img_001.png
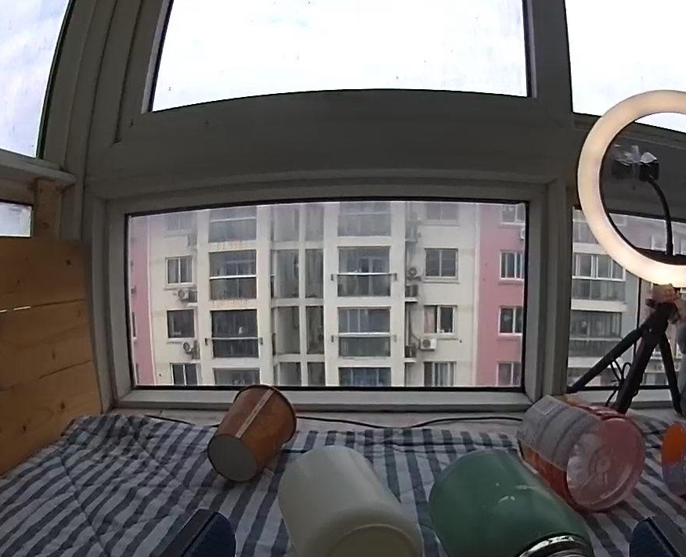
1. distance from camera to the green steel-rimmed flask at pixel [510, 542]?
roughly 0.203 metres
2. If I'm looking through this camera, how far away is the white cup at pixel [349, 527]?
roughly 0.223 metres
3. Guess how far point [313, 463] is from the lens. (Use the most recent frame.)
roughly 0.294 metres
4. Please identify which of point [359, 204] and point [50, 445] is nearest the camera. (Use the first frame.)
point [50, 445]
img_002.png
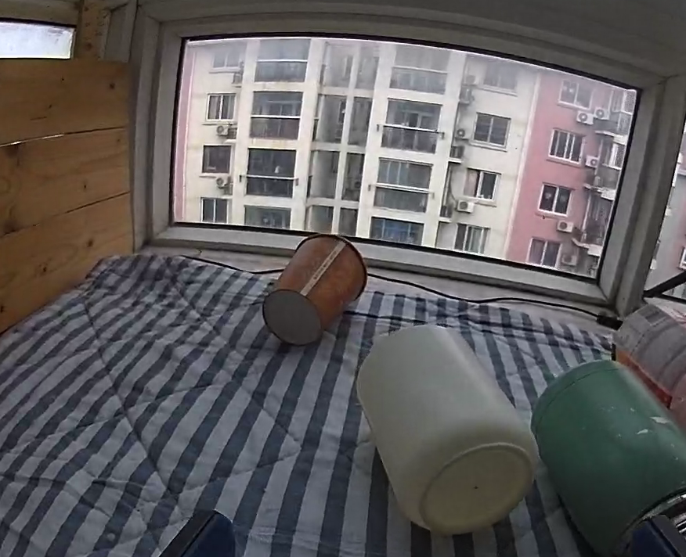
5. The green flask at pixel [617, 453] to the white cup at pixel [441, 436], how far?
roughly 0.086 metres
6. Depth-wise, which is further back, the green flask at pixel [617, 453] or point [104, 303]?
point [104, 303]
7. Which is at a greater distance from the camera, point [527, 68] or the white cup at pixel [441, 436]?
point [527, 68]
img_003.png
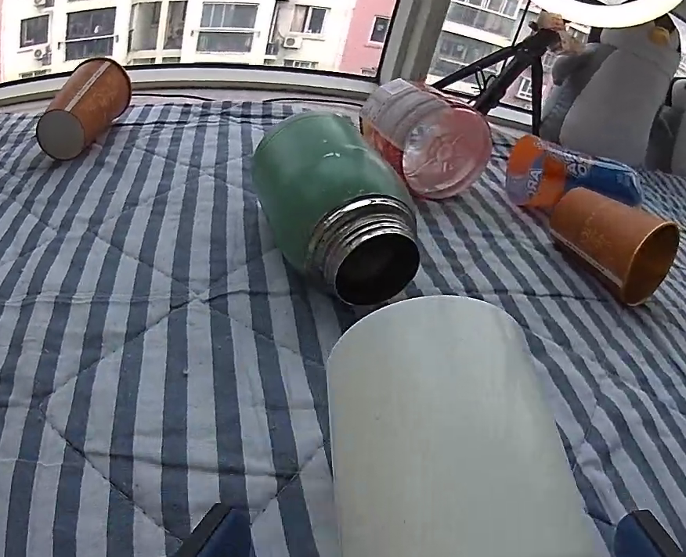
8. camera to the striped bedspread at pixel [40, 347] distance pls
roughly 0.197 metres
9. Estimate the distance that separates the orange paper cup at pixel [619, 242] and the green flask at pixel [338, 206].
roughly 0.198 metres
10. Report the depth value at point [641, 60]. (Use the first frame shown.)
roughly 0.642 metres
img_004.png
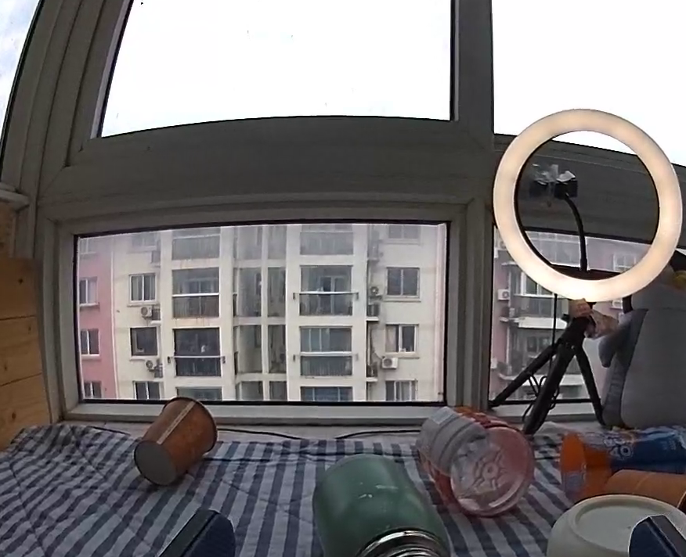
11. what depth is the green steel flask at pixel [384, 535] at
roughly 0.232 metres
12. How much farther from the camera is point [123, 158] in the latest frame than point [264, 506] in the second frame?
0.484 metres
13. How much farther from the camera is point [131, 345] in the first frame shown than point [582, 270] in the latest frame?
0.169 metres
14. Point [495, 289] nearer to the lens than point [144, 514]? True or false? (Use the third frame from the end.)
false
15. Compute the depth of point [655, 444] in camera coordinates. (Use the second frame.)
roughly 0.177 metres
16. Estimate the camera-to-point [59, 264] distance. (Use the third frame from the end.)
roughly 0.493 metres
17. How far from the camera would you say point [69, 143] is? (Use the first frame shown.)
roughly 0.667 metres
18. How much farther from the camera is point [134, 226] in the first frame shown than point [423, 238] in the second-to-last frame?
0.420 metres
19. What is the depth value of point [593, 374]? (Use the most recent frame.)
roughly 0.670 metres
